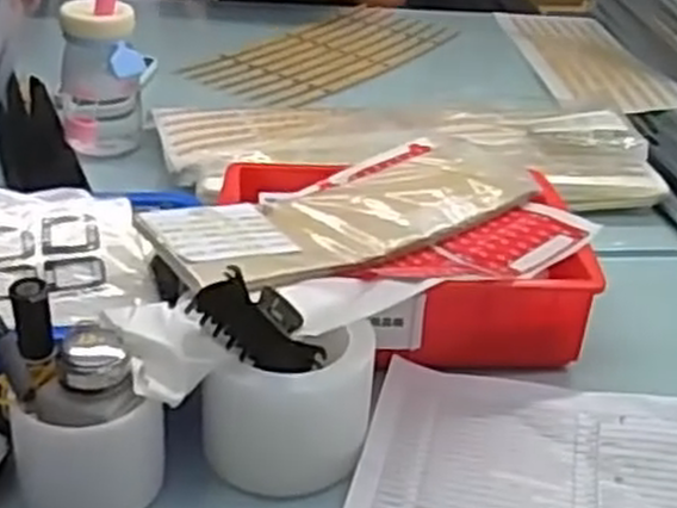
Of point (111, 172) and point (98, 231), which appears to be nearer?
point (98, 231)

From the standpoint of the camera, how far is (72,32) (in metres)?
0.972

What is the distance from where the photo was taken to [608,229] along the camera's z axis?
1020 millimetres

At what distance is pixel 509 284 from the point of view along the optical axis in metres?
0.695

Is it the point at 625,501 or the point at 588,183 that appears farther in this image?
the point at 588,183

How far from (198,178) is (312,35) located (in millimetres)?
590

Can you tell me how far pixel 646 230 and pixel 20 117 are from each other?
741mm

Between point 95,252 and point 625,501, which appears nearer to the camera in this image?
point 625,501

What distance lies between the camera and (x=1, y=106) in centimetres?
110.8

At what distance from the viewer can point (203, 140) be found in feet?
3.192

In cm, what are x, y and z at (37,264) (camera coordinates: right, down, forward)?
(-21.5, 0.6, 68.6)

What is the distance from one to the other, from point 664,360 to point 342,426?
1.535ft

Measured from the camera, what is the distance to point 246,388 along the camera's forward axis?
601mm

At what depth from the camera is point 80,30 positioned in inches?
38.32

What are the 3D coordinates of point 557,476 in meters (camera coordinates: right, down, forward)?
(0.148, 0.150, 0.624)

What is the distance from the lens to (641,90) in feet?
4.064

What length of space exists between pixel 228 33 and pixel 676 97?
81.0 cm

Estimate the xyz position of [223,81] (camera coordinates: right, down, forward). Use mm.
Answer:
(-155, -234, 1258)

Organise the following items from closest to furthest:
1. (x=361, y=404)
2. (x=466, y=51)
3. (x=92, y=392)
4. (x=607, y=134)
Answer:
(x=92, y=392)
(x=361, y=404)
(x=607, y=134)
(x=466, y=51)

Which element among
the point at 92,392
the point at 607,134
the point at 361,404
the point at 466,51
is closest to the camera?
the point at 92,392

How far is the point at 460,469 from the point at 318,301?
148 millimetres

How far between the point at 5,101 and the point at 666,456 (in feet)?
2.802

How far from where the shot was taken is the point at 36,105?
1.153m
